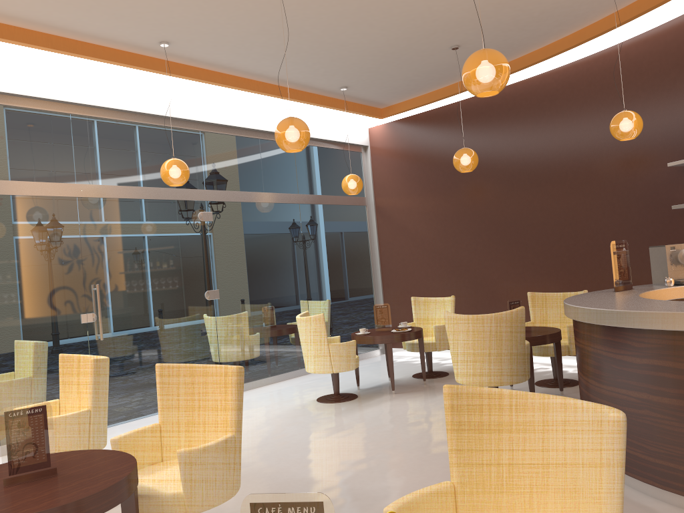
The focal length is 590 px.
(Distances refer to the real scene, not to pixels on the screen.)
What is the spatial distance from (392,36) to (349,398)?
13.4 ft

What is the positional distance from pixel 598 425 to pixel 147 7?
5189mm

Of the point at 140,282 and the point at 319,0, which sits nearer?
the point at 319,0

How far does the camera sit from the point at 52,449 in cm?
265

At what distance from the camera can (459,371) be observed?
5.34 metres

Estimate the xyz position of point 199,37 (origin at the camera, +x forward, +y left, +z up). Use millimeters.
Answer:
(6120, 1473, 2267)

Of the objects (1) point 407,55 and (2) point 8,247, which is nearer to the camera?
(2) point 8,247

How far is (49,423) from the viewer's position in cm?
265

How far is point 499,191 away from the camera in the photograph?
834 cm

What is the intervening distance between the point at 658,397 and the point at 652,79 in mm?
4525

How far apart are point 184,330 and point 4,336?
199 centimetres

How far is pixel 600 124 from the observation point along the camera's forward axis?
712 cm

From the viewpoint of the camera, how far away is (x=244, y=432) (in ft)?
18.7

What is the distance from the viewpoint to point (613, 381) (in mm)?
3634

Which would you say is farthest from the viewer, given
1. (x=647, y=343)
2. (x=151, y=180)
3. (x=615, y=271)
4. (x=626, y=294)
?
(x=151, y=180)

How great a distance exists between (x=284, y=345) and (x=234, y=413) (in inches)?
206

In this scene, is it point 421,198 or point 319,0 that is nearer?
point 319,0

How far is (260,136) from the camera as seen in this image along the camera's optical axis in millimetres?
8303

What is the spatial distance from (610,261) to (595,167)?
116 centimetres

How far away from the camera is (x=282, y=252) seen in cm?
843

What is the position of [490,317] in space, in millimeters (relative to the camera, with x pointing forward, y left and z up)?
(5089, -1277, -525)

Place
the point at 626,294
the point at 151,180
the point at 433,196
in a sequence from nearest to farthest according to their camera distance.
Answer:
the point at 626,294 → the point at 151,180 → the point at 433,196

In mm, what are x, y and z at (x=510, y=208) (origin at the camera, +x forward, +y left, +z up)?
(8218, -2340, 663)
